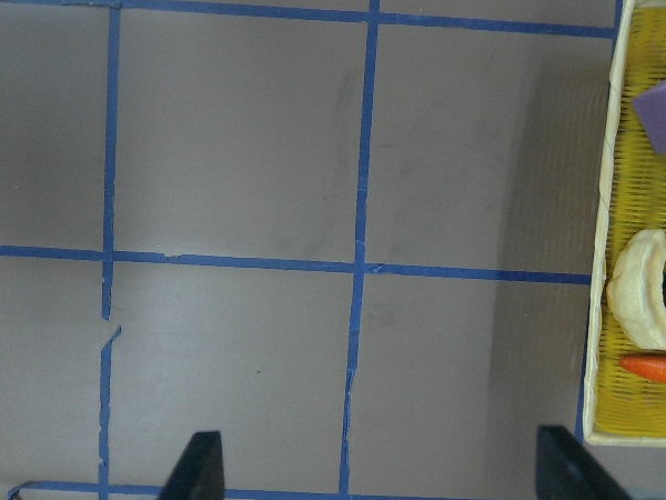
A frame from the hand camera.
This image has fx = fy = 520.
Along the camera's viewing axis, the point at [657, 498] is 51.8 centimetres out.
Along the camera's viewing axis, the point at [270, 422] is 51.3 centimetres out.
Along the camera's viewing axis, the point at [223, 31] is 48.9 centimetres out.
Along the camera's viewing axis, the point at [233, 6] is 48.7 centimetres out.
